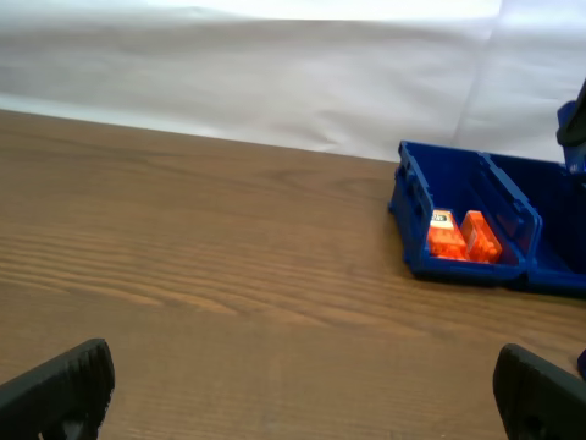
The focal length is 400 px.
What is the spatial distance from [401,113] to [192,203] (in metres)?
0.316

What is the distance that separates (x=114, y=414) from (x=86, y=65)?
49.6 centimetres

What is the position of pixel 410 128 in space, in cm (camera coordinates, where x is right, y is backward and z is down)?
(17.0, -56.8, -13.1)

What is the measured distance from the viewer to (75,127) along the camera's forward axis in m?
0.580

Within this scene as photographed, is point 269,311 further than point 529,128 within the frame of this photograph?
No

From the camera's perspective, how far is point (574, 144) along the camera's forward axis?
355mm

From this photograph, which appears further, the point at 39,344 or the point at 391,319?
the point at 391,319

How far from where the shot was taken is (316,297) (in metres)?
0.346

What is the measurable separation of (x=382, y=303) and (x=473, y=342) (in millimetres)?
78

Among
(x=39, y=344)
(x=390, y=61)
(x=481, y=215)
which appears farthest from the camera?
(x=390, y=61)

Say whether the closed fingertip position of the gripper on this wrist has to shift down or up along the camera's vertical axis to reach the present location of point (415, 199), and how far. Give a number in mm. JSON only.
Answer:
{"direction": "up", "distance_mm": 56}

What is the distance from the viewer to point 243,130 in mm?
590

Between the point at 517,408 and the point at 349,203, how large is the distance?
16.16 inches

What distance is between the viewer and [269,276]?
362 millimetres

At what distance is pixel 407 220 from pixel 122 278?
27.5 cm

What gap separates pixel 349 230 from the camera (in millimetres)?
438

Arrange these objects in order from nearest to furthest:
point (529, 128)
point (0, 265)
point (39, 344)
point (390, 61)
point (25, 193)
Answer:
point (39, 344) < point (0, 265) < point (25, 193) < point (390, 61) < point (529, 128)

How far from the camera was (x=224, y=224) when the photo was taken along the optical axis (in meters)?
0.421

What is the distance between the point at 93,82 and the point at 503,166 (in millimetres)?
562

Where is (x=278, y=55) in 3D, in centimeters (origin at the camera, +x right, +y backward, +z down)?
(-1.9, -53.0, -22.0)

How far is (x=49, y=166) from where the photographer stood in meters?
0.482

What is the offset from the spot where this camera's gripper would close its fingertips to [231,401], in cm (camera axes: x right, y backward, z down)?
(-4.1, -16.2, 8.3)

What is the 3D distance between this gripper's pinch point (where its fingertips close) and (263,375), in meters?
0.197

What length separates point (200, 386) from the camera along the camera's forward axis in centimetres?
26.6

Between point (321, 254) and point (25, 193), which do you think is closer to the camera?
point (321, 254)

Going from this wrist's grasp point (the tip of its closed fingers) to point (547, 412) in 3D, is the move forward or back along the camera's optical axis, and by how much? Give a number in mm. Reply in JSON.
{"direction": "back", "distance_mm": 25}

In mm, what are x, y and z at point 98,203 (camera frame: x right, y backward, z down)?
(-211, -429, -18)
